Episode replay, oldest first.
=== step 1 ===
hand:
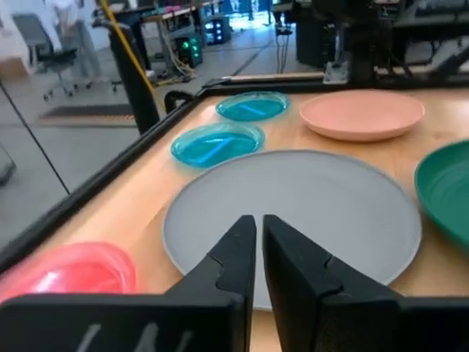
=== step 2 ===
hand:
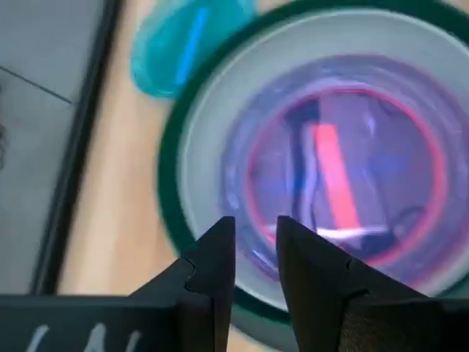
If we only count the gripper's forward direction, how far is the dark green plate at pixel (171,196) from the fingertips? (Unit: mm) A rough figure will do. For the fingertips to be even with the dark green plate at pixel (171,196), the arm must advance 133mm.
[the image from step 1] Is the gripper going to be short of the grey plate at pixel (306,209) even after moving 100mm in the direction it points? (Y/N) Y.
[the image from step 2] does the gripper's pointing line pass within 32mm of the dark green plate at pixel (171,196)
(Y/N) N.
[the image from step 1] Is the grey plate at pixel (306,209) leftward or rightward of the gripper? The lateral correction needed for the grey plate at pixel (306,209) is to the right.
